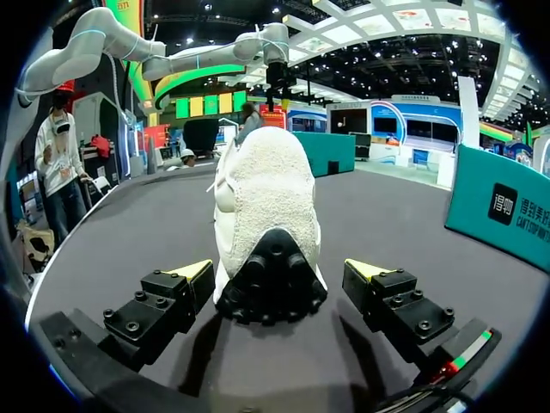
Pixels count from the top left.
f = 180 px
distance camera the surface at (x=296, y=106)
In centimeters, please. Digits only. 748.2
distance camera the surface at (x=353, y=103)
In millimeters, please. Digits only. 6817
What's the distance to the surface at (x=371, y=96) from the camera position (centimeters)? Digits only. 623.6
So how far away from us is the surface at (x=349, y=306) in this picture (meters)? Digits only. 0.119
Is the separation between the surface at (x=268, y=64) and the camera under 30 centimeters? no
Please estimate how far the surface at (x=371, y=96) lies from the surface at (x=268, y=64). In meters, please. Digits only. 8.077
